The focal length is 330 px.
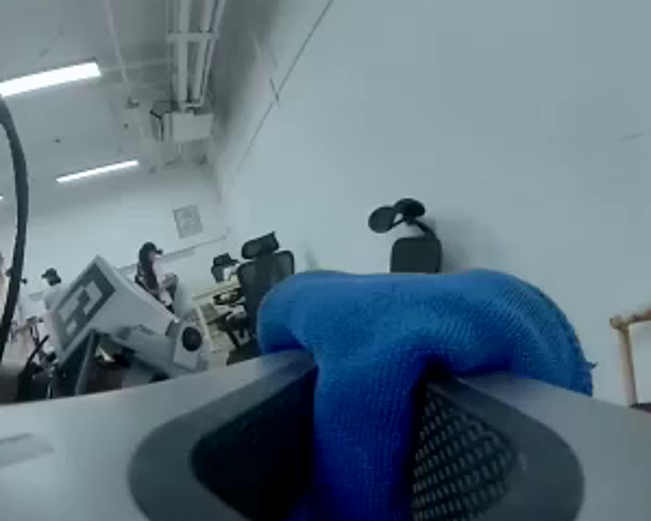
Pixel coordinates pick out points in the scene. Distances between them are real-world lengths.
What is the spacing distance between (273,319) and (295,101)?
215.2 centimetres

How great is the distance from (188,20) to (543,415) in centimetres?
256.4

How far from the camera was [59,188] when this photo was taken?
4472mm

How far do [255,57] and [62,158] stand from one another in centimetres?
380.5

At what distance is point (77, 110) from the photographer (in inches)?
130.13

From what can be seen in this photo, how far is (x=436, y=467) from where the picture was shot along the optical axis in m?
0.087

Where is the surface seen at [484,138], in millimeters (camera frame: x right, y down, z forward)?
(505, -378, 916)

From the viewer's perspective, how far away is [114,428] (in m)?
0.060

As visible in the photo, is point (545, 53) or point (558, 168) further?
point (558, 168)

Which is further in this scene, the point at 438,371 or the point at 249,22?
the point at 249,22

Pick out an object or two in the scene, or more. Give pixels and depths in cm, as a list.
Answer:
- blue cloth (371, 400): 9.0 cm

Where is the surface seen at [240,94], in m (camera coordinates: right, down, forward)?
(-0.849, -1.549, 2.862)

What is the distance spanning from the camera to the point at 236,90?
9.642 ft

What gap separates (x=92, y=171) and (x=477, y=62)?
5.049 meters

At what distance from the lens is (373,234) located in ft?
5.628

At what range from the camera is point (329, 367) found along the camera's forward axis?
0.094 m

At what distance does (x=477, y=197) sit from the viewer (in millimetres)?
1035

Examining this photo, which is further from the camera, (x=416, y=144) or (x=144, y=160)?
(x=144, y=160)
